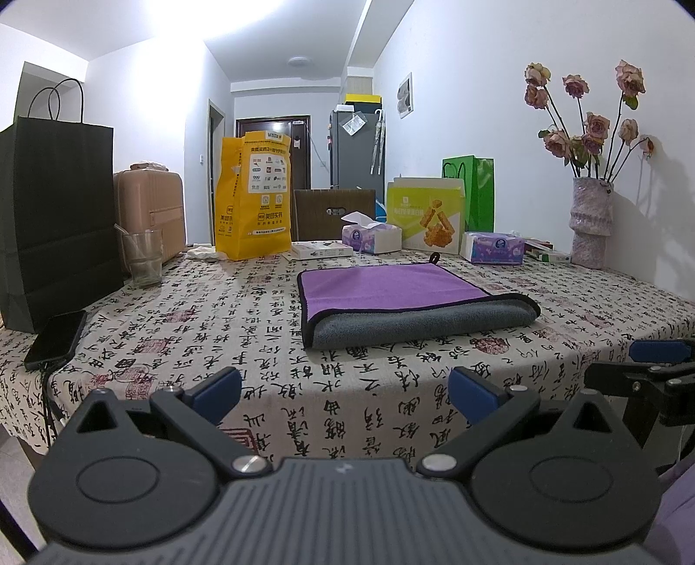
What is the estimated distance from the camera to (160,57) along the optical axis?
2222mm

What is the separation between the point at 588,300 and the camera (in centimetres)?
45.2

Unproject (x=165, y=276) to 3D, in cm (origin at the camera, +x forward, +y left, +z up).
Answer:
(61.2, 38.0, 2.8)

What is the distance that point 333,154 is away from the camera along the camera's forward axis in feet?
10.797

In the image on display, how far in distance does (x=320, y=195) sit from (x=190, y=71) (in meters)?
2.430

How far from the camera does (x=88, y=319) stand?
1.221ft

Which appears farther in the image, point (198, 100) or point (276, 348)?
point (198, 100)

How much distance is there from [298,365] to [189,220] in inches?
120.37

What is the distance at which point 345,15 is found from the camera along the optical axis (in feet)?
7.674

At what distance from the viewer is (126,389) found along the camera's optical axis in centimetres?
23.7

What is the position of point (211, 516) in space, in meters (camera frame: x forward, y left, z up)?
(0.041, 0.023, -0.038)

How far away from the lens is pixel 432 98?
73.44 inches

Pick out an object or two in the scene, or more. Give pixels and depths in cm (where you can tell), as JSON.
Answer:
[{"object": "snack box", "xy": [426, 220], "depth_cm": 82.4}, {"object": "glass", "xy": [141, 257]}, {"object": "yellow bag", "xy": [254, 196], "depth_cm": 71.5}, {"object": "phone", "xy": [54, 339]}, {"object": "towel", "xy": [400, 296], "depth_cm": 47.8}, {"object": "black paper bag", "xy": [52, 226]}]

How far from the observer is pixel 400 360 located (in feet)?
0.995

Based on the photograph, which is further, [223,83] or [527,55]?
[223,83]

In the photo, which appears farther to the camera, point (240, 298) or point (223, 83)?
point (223, 83)

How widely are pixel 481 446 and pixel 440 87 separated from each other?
7.249ft

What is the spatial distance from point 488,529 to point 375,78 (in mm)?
4177
